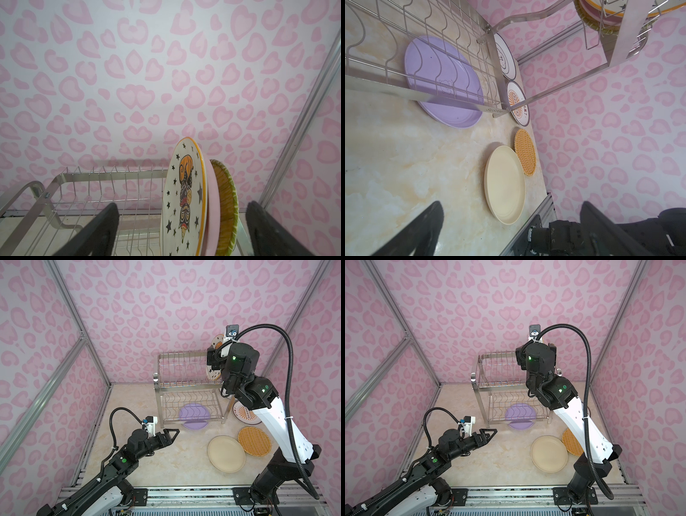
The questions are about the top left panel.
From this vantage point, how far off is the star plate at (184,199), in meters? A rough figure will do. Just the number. 0.24
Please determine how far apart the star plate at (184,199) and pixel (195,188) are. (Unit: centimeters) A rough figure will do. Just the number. 5
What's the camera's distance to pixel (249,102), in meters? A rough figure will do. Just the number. 0.48
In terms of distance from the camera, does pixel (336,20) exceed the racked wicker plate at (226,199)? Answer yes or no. yes
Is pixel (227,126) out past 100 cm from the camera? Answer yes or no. no
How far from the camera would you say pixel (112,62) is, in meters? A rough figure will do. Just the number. 0.44
